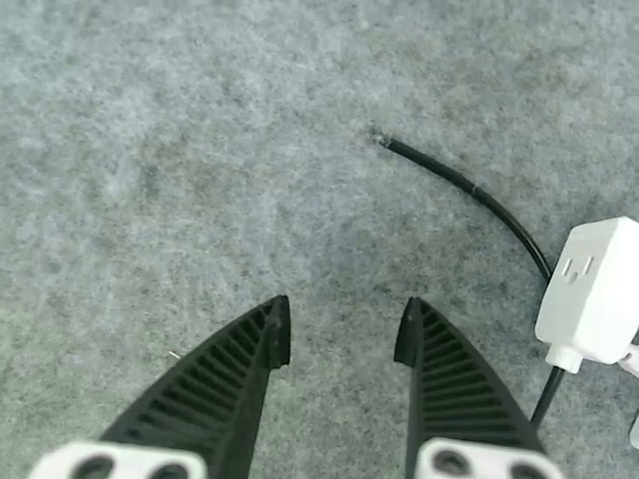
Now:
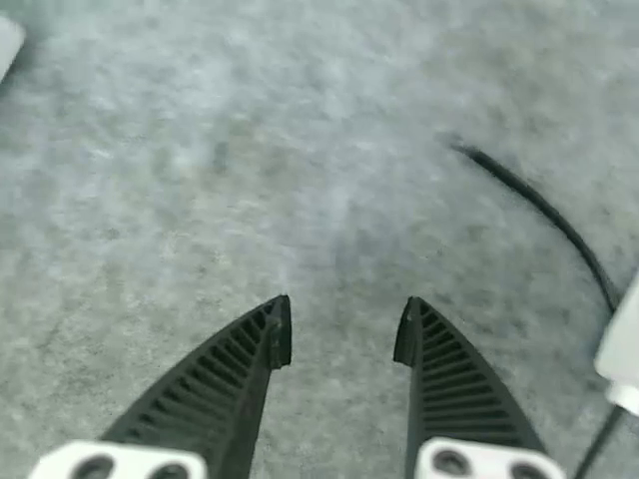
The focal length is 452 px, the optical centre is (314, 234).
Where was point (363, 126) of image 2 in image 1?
[286, 133]
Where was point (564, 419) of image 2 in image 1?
[513, 386]
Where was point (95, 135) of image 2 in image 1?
[25, 174]
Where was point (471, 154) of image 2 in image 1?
[392, 146]
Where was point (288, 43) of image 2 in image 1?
[202, 63]
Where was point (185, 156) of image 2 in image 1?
[116, 183]
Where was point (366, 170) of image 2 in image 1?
[294, 174]
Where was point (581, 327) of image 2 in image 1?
[519, 298]
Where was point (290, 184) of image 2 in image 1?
[221, 197]
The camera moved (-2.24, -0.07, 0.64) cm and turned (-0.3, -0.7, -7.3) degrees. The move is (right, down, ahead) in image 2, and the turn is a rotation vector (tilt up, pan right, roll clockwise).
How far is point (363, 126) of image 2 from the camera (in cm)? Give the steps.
Match in image 1: (286, 133)
Lens distortion: small
Corrected for the turn = (286, 133) rotated by (0.3, 0.7, 7.3) degrees = (305, 128)
Shift in x = 305 − 363 = -58 px
Pixels from centre = 305 − 314 = -9 px
Depth = (focal length × move right − pixels from centre × move ahead) ÷ shift = (452 × (-2.24) − (-9) × 0.64) ÷ (-58) = (-1012.48 − (-5.76)) ÷ (-58) = -1006.72 ÷ (-58) = 17.4 cm
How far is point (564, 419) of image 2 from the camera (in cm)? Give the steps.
Match in image 1: (513, 386)
Lens distortion: small
Corrected for the turn = (513, 386) rotated by (0.3, 0.7, 7.3) degrees = (498, 409)
Shift in x = 498 − 564 = -66 px
Pixels from centre = 498 − 314 = 184 px
Depth = (focal length × move right − pixels from centre × move ahead) ÷ shift = (452 × (-2.24) − 184 × 0.64) ÷ (-66) = (-1012.48 − 117.76) ÷ (-66) = -1130.24 ÷ (-66) = 17.1 cm
